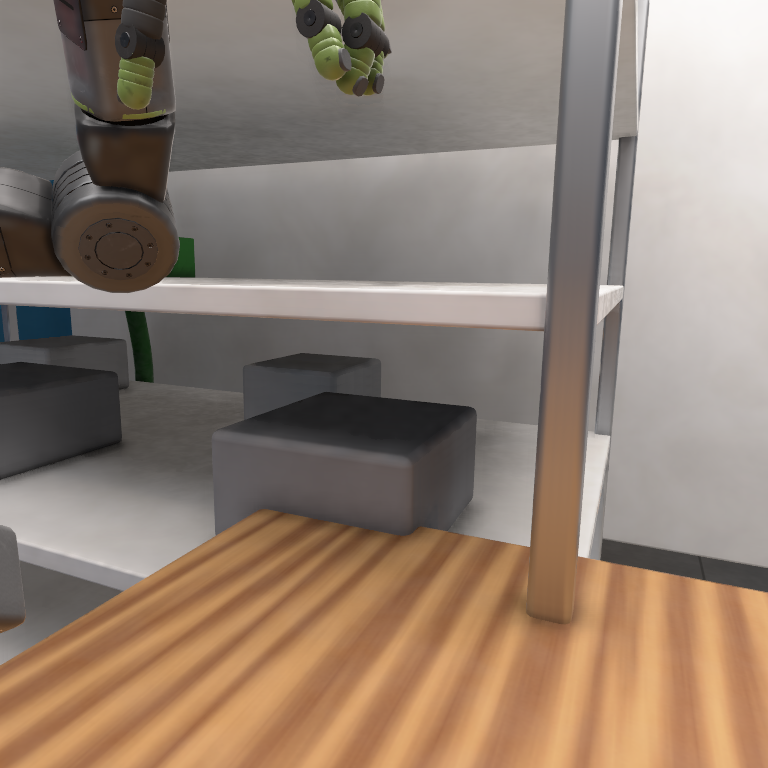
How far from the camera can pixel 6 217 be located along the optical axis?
0.434 meters

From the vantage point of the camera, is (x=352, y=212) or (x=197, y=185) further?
(x=197, y=185)

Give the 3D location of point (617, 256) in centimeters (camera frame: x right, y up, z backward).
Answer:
(60.0, 32.7, -149.8)

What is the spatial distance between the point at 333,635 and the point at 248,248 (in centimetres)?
193.1

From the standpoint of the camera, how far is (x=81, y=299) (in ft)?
2.526

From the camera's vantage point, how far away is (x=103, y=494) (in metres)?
1.101

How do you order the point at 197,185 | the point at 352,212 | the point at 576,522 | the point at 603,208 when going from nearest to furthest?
the point at 603,208 → the point at 576,522 → the point at 352,212 → the point at 197,185

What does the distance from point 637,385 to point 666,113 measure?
778 mm

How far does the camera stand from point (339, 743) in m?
0.419

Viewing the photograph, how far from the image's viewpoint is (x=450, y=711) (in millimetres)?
451

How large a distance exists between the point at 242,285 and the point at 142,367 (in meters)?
1.769

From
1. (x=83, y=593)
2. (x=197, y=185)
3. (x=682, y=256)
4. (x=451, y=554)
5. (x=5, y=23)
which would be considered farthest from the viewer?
(x=197, y=185)

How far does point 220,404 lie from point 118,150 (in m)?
1.508

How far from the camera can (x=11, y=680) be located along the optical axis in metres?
0.478

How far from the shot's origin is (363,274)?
6.830 feet

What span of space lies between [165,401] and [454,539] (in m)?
1.423

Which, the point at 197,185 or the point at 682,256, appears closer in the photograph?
the point at 682,256

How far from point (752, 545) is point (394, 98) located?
1.599 m

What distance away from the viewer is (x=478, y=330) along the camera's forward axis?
1949mm

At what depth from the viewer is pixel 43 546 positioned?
35.02 inches

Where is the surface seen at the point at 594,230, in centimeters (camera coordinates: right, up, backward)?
(18.1, 13.2, -50.1)

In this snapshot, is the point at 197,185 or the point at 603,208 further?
the point at 197,185

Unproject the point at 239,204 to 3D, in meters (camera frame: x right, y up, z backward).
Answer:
(-0.555, 0.689, -2.240)
